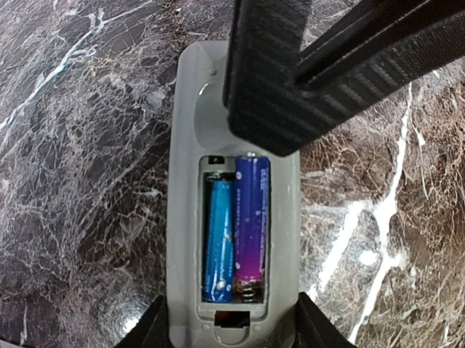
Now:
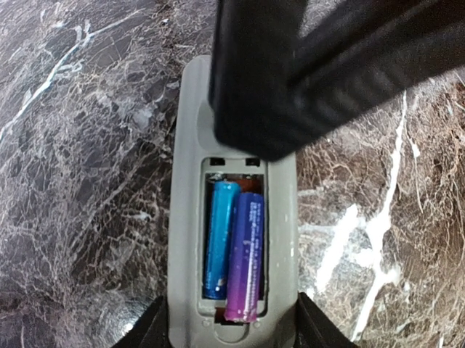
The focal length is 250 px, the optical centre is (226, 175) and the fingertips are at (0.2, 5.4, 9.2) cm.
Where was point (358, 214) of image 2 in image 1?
[365, 197]
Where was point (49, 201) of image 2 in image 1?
[59, 180]
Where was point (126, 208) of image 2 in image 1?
[137, 185]
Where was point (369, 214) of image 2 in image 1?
[376, 198]
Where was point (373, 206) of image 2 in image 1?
[380, 190]
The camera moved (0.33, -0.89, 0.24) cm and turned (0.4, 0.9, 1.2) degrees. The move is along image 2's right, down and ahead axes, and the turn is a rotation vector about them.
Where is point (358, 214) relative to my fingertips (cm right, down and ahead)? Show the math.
Match in image 1: (365, 197)
Lens distortion: too large to triangulate
Estimated depth ≈ 10.9 cm
Right of the camera ≈ 6.4 cm
Down from the camera ≈ 1.9 cm
From the fingertips = (right, down, depth) - fingertips = (6.4, 1.9, 10.9) - (0.2, 5.4, 9.2) = (6.2, -3.5, 1.7) cm
Is that point where the fingertips would close? no
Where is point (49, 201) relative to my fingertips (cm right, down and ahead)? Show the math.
Match in image 1: (59, 180)
Lens distortion: too large to triangulate
Estimated depth ≈ 10.8 cm
Right of the camera ≈ -9.3 cm
Down from the camera ≈ 1.4 cm
From the fingertips = (right, down, depth) - fingertips = (-9.3, 1.4, 10.8) - (0.2, 5.4, 9.2) = (-9.5, -4.0, 1.6) cm
Is that point where the fingertips would close? no
